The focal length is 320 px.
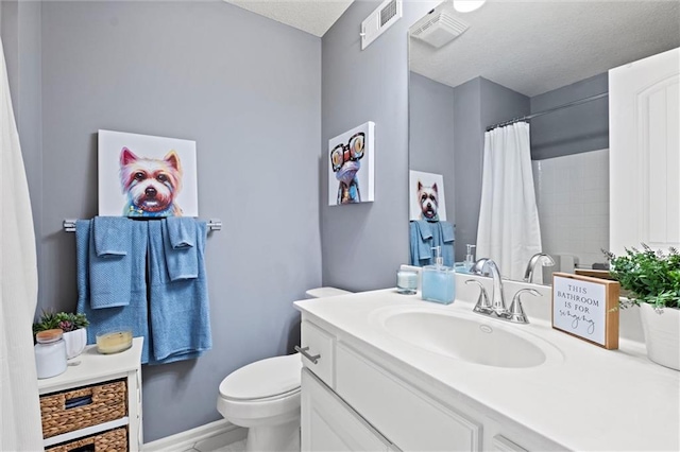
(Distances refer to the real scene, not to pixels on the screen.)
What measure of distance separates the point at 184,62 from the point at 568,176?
182cm

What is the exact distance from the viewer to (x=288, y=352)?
1.96 metres

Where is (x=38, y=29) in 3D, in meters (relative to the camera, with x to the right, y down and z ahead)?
(-1.28, -0.84, 1.34)

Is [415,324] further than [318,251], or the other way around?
[318,251]

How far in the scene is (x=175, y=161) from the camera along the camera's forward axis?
5.27 feet

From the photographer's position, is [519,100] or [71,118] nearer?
[519,100]

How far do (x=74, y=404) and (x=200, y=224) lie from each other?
2.76 ft

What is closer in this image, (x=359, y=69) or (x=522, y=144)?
(x=522, y=144)

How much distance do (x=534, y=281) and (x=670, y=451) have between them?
0.63 meters

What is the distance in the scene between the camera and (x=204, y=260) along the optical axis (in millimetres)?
1656

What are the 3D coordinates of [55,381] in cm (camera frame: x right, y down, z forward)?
(-96, 52, 106)

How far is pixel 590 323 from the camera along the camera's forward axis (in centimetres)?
73

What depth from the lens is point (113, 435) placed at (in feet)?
3.82

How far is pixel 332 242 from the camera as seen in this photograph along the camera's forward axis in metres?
2.00

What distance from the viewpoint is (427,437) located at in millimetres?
619

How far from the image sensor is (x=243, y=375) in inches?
60.1

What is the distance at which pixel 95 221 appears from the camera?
1380mm

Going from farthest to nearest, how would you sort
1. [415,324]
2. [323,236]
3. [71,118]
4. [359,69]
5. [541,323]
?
[323,236], [359,69], [71,118], [415,324], [541,323]

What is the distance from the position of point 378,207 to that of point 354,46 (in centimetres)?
94

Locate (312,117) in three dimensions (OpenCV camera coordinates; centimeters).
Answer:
(-18, -72, 208)

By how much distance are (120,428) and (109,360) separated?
25 cm

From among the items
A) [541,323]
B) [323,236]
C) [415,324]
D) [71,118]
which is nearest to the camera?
[541,323]

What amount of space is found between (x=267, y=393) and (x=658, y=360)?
4.19 ft
